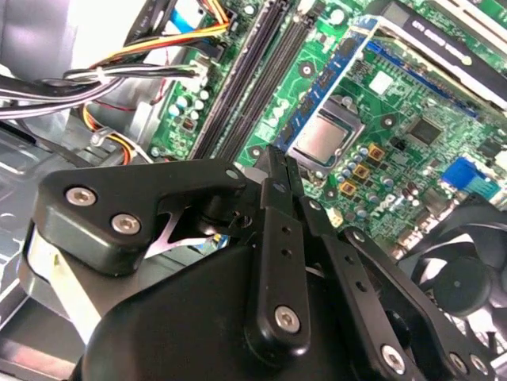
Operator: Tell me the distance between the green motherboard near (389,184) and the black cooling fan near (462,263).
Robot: 8.4 centimeters.
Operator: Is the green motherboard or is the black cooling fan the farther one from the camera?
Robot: The green motherboard.
